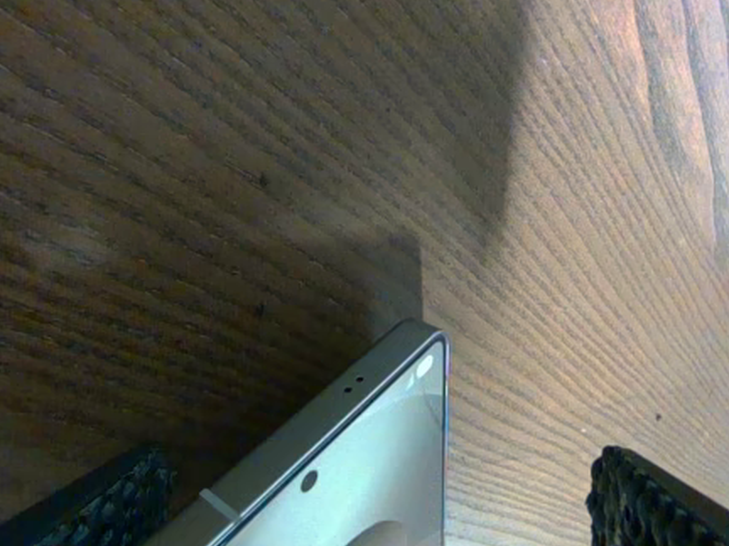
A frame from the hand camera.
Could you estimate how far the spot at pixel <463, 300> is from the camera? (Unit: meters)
0.128 m
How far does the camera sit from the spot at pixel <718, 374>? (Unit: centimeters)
26.1 cm
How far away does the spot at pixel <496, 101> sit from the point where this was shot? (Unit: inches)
4.4 in
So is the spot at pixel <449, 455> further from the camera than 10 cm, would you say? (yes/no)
yes
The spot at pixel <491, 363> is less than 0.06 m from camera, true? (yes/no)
no
